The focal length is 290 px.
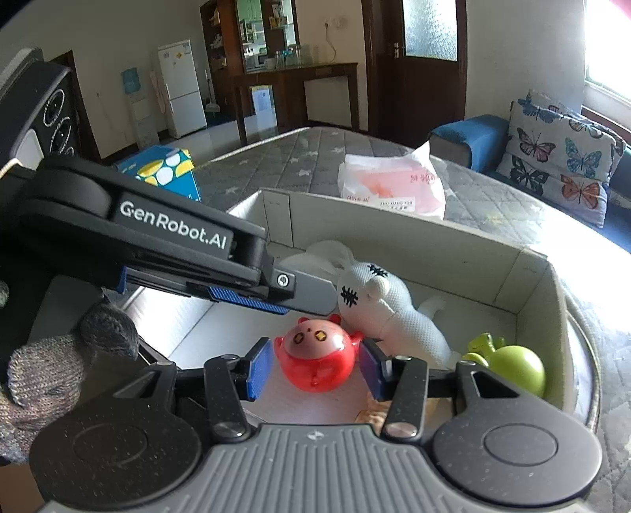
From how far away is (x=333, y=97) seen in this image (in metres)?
2.274

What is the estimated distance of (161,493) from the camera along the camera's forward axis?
1.36 inches

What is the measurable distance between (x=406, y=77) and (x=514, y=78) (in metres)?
0.940

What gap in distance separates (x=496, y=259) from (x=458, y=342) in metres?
0.076

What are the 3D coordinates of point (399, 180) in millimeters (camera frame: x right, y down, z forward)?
(91, -103, 304)

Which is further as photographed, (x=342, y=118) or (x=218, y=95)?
(x=218, y=95)

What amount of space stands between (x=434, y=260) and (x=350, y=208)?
86mm

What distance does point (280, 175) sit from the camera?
47.6 cm

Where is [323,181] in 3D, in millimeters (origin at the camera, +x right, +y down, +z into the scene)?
(11, -145, 446)

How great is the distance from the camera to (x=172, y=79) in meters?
2.949

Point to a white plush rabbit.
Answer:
(379,300)

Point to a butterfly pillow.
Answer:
(560, 158)

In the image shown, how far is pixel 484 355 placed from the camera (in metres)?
0.160

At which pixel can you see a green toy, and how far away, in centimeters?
(517, 369), 13.0 centimeters

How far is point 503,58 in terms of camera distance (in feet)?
3.615

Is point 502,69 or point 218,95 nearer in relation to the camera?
point 502,69

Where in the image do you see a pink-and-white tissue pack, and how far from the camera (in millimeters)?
[391,186], 303 millimeters

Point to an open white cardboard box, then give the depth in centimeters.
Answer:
(394, 225), 24.0 centimeters

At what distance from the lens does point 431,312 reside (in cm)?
23.2

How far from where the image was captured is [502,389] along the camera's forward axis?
0.223 ft

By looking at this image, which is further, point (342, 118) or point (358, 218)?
point (342, 118)

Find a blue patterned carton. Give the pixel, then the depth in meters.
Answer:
[166,170], 0.354 meters

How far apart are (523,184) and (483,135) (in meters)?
0.301
